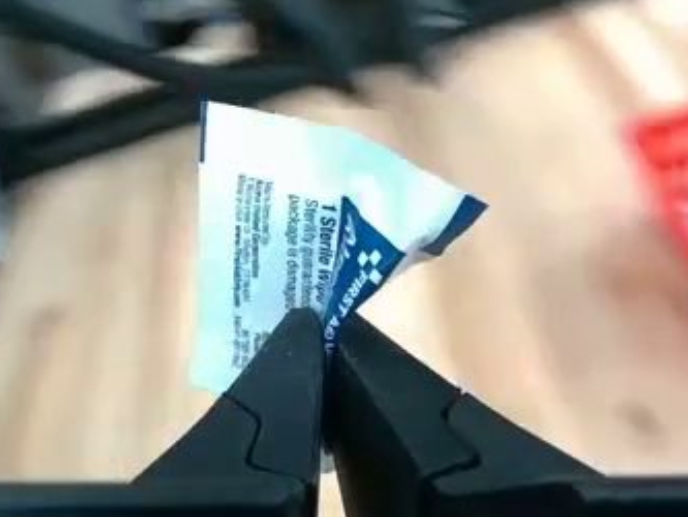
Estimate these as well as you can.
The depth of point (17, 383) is 18.3 in.
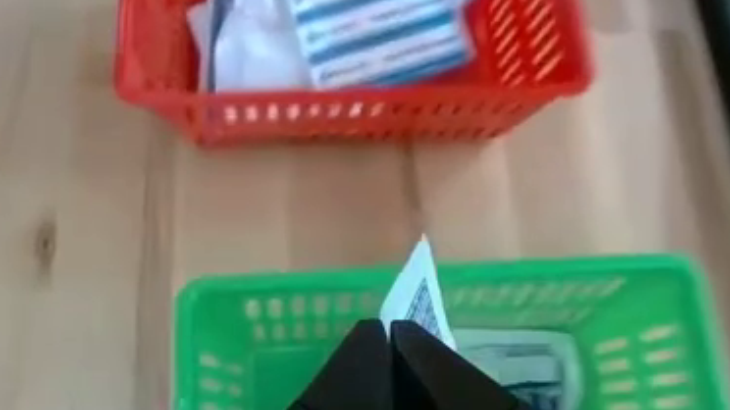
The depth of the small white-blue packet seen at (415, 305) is 5.1 in.
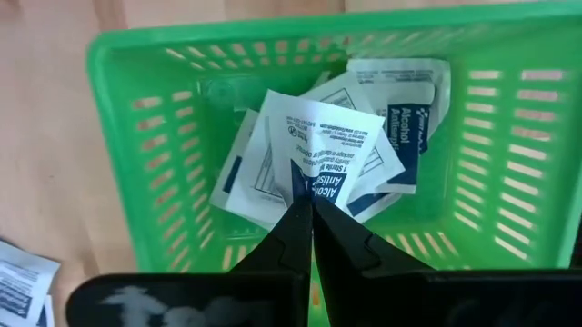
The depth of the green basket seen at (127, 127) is 3.7 in.
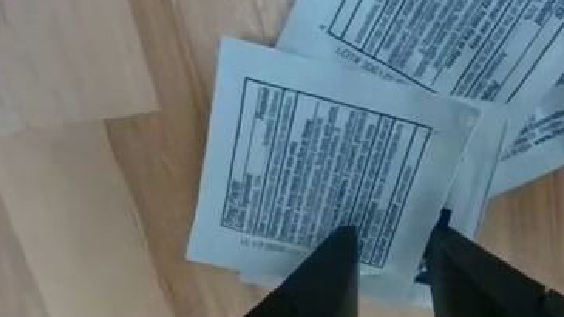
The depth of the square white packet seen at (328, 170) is 4.1 in.
